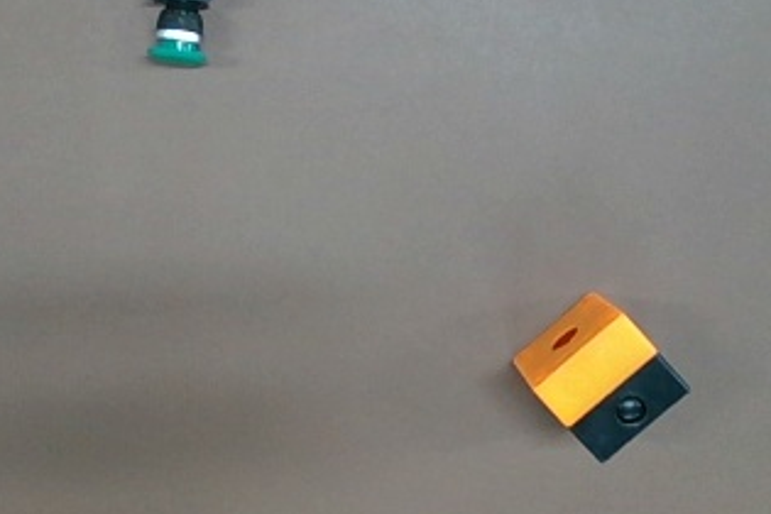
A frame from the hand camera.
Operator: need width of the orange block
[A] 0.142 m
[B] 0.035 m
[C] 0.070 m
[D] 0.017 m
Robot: [C]
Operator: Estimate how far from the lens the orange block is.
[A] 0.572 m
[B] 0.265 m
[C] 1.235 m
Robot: [A]
